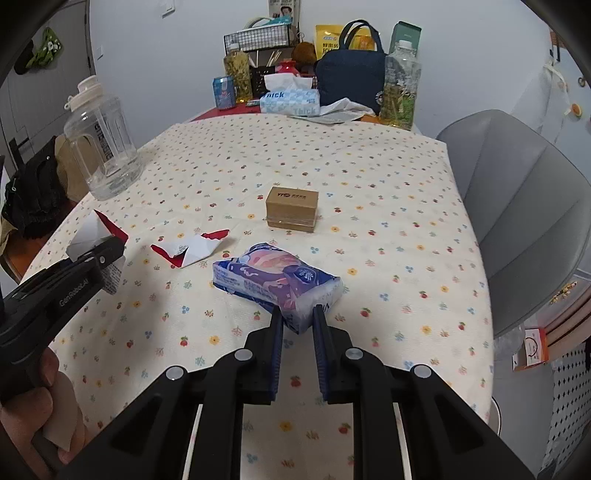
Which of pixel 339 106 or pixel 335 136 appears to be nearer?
pixel 335 136

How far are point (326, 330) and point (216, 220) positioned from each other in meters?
0.18

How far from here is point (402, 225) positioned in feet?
0.73

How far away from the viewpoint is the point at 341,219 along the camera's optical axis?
0.751 feet

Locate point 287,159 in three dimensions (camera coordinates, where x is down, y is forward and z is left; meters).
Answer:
(-0.138, 0.316, 0.011)

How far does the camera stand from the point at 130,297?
0.17m

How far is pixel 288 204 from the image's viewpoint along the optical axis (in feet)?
0.65

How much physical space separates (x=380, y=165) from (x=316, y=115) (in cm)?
25.3

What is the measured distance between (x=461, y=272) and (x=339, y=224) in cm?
13.6

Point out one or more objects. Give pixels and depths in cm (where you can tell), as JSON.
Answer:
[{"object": "tissue box", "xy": [290, 100], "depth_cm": 43.1}, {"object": "navy bag", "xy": [351, 78], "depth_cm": 43.8}, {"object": "grey chair", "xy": [517, 207]}, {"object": "small brown cardboard box", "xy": [292, 212], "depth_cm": 20.3}]

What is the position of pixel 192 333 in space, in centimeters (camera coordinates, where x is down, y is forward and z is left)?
(6.1, 15.4, 7.9)

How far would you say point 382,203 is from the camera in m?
0.25

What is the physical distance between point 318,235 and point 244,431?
0.18 m

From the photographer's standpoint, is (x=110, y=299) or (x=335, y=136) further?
(x=335, y=136)

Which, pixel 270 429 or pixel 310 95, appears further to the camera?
pixel 310 95

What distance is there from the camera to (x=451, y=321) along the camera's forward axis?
0.15m

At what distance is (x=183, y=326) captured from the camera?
0.515 feet

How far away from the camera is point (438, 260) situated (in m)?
0.19
